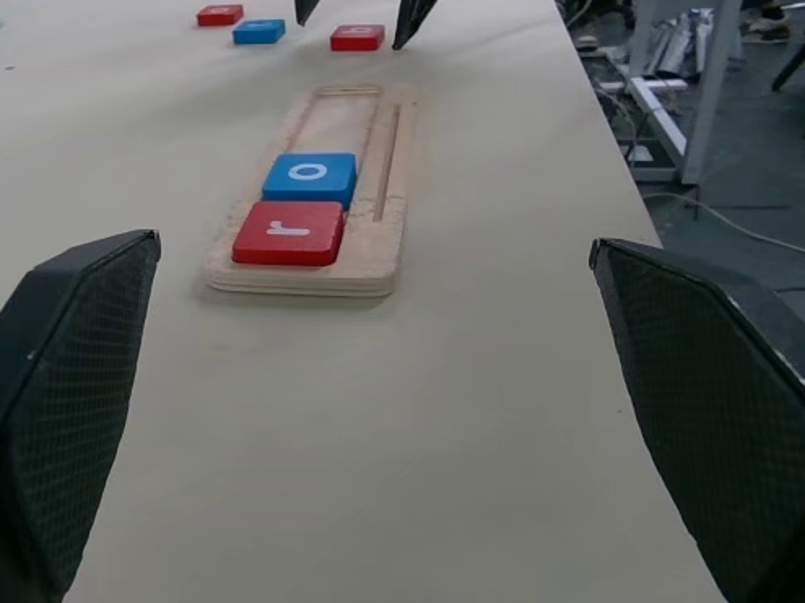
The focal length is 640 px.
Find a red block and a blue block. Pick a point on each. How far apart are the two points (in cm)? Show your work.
Red block: pixel (285, 233), depth: about 19.9 cm
Blue block: pixel (303, 176), depth: about 22.9 cm
Offset across the image: about 2.0 cm
Depth offset = 22.9 - 19.9 = 3.0 cm
Distance = sqrt(offset across the image^2 + depth offset^2) = sqrt(2.0^2 + 3.0^2) = 3.6 cm
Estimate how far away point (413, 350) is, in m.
0.170
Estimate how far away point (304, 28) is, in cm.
44.6
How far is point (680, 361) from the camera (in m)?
0.077
